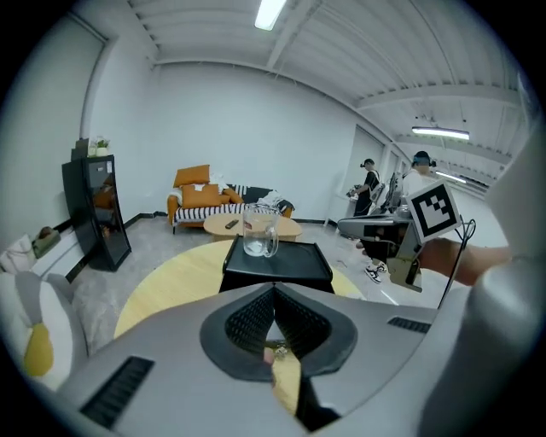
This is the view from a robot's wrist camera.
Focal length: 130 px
At what distance from the camera does point x=190, y=185 appear? Roughly is fine. Write numbers in words.
one hundred sixty centimetres
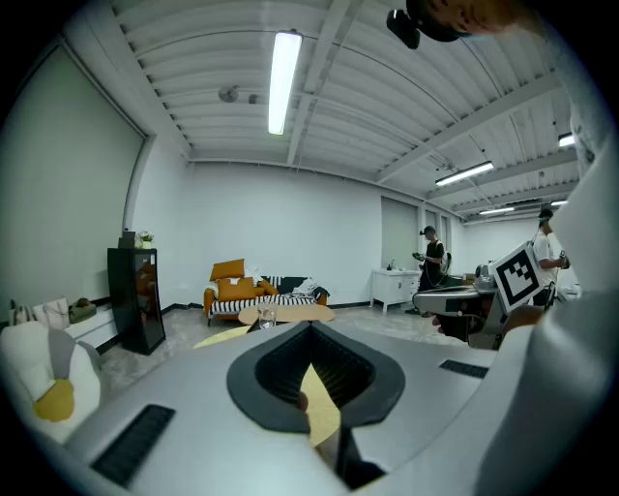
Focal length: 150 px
At what distance from the camera does point x=214, y=193 appear? Roughly is fine. Write numbers in words.
two hundred twenty-seven centimetres
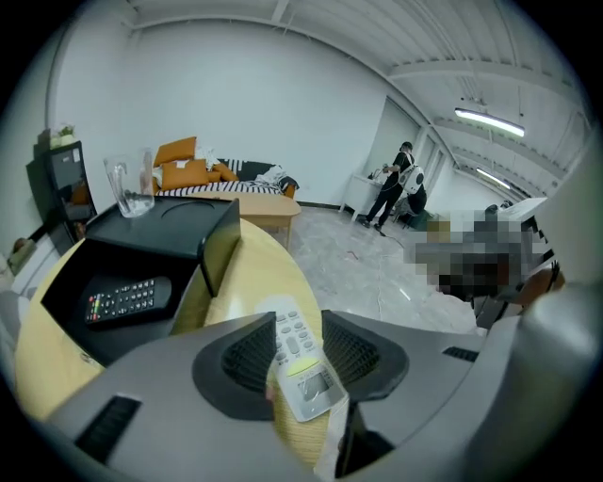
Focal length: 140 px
At what distance from the camera does point x=431, y=285 appear? Roughly is fine. Write numbers in words.
one hundred fifty-two centimetres
